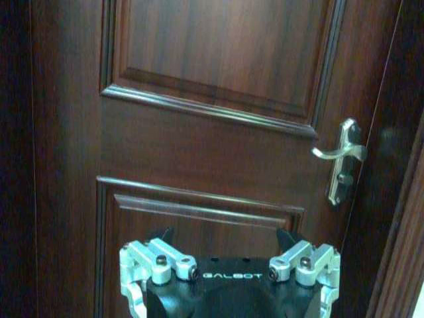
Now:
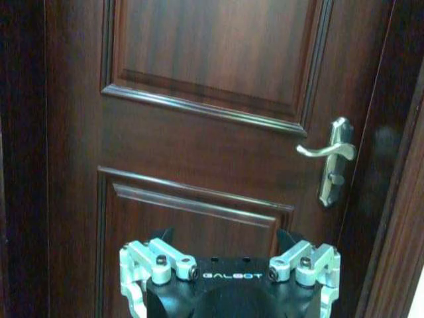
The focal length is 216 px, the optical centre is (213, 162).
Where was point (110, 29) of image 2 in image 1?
[110, 23]
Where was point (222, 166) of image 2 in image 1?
[233, 170]
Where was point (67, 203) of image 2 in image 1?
[61, 216]
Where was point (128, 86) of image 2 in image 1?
[132, 87]
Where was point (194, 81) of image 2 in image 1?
[204, 82]
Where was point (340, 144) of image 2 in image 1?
[350, 145]
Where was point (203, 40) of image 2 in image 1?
[213, 38]
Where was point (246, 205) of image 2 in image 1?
[256, 208]
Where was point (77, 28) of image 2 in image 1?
[71, 20]
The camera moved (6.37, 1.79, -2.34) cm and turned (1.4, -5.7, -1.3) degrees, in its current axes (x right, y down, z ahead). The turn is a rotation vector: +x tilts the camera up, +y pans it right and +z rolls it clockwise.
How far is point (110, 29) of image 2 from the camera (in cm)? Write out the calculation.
Same point in image 1: (110, 23)
Lens distortion: small, but non-square pixels can throw off triangulation
Depth ≈ 42.0 cm
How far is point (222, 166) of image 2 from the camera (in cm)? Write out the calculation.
Same point in image 1: (233, 170)
Lens distortion: small
Without the rotation = (233, 170) rotated by (-1.4, 5.7, 1.3) degrees = (255, 176)
Parallax in x = 255 − 222 = 33 px
Pixels from centre = 255 − 213 = 42 px
Depth = (focal length × move right − pixels from centre × move ahead) / parallax = (216 × 6.37 − 42 × (-2.34)) / 33 = (1375.92 − (-98.28)) / 33 = 1474.2 / 33 = 44.7 cm
